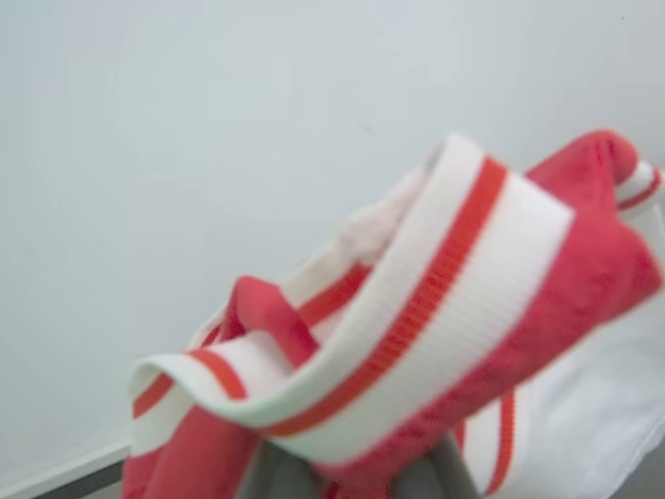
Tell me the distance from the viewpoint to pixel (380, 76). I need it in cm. 69.6 centimetres
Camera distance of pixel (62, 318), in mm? 599 millimetres
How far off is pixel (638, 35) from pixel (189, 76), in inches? 32.3 inches
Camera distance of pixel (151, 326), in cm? 66.6 centimetres
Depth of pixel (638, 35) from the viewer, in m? 0.938 metres
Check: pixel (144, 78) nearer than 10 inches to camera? no
